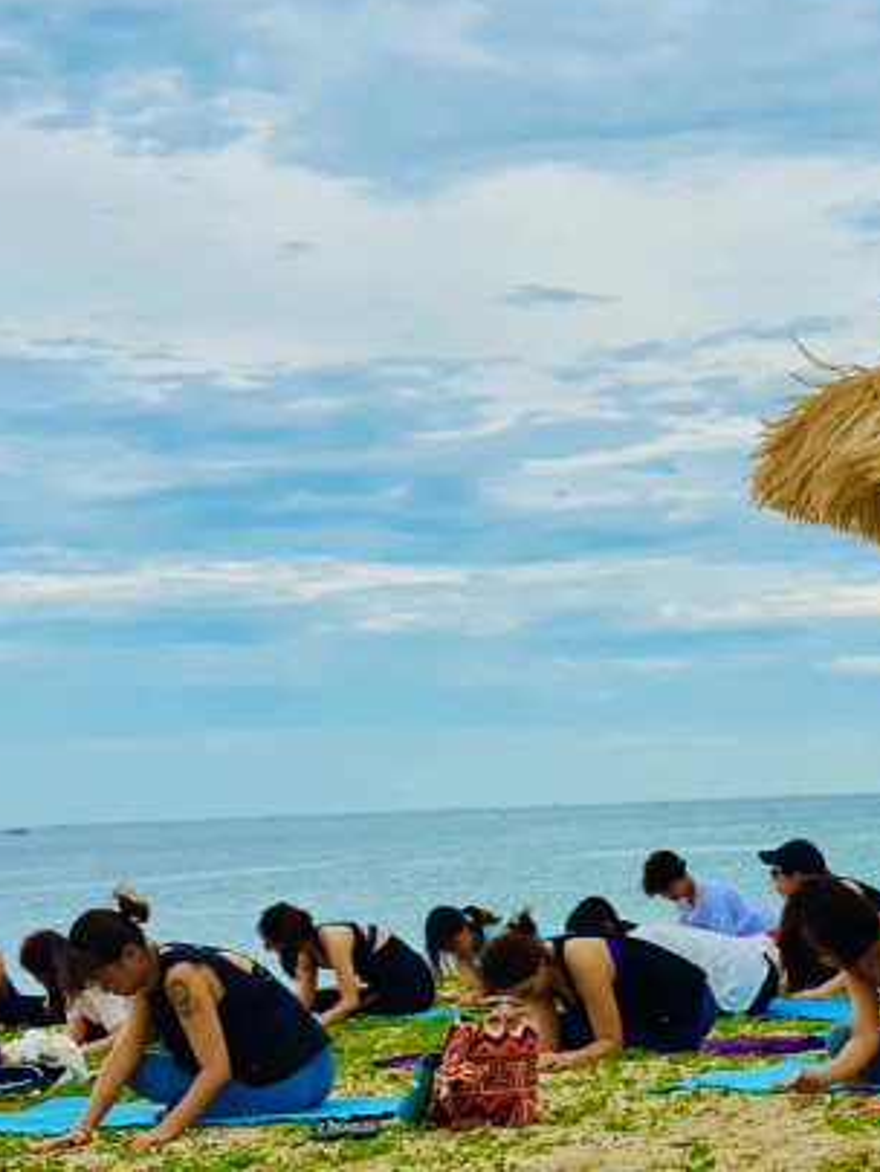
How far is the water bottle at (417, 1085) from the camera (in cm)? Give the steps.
Opposite edges: (427, 1052), (410, 1125)
Physical size ≈ 27.6 cm
Apparent size = sqrt((427 - 410)^2 + (1125 - 1052)^2) = 75 px
Focal length ≈ 1900 px
Depth = focal length * physical size / apparent size = 1900 * 27.6 / 75 = 699.2 cm
